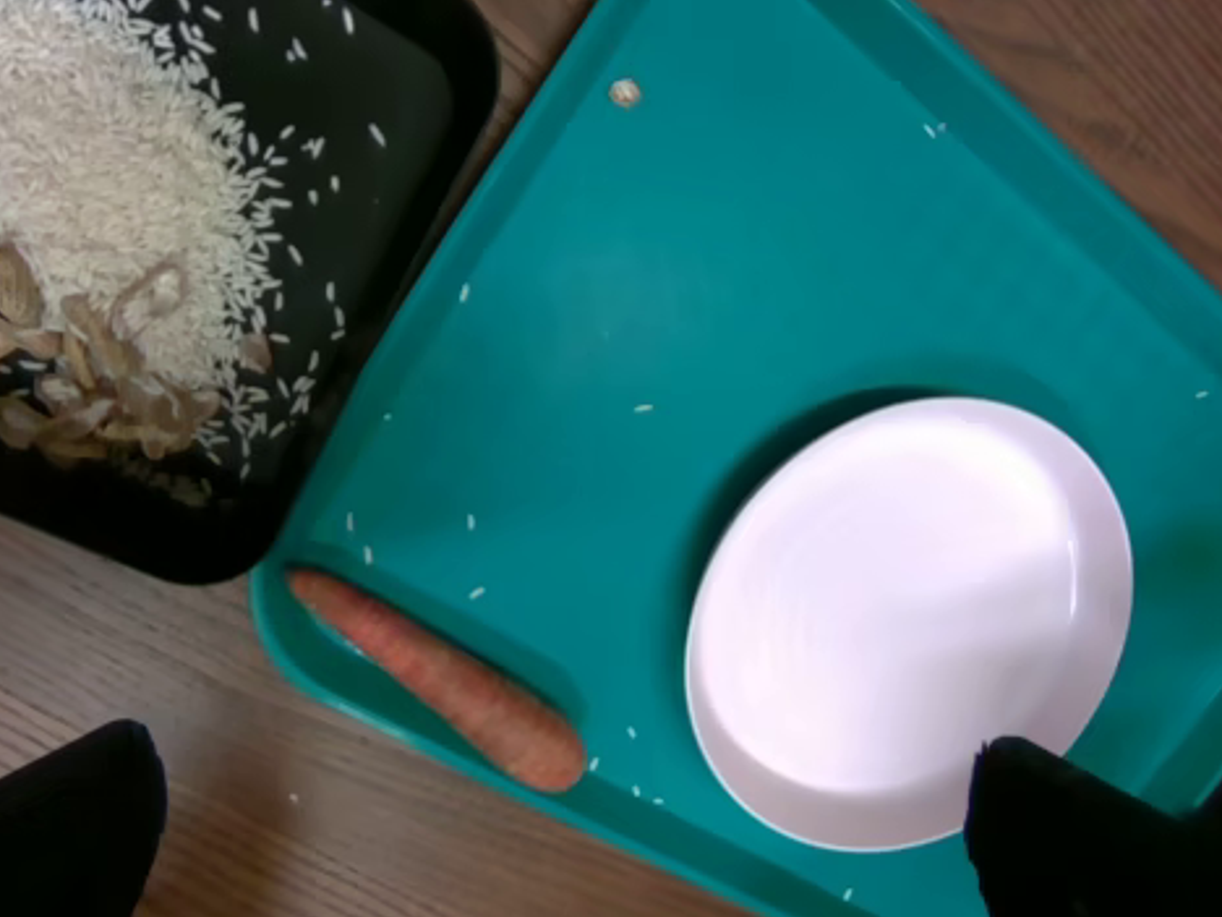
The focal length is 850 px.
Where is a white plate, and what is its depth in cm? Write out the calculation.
Pixel: (912, 625)
Endpoints: (711, 764), (1102, 476)
Size in the image = √((1102 − 711)² + (764 − 476)²) = 486 px
Actual size ≈ 19.4 cm
Distance from the camera = focal length × actual size ÷ size in the image = 850 × 19.4 ÷ 486 = 33.9 cm
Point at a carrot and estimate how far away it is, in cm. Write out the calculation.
Pixel: (510, 727)
Endpoints: (293, 569), (578, 777)
Size in the image = √((578 − 293)² + (777 − 569)²) = 353 px
Actual size ≈ 12.4 cm
Distance from the camera = focal length × actual size ÷ size in the image = 850 × 12.4 ÷ 353 = 29.9 cm
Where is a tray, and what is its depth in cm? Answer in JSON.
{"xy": [766, 254], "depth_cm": 29.4}
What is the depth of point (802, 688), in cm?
33.8
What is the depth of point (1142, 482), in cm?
34.7
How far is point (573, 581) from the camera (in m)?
0.31
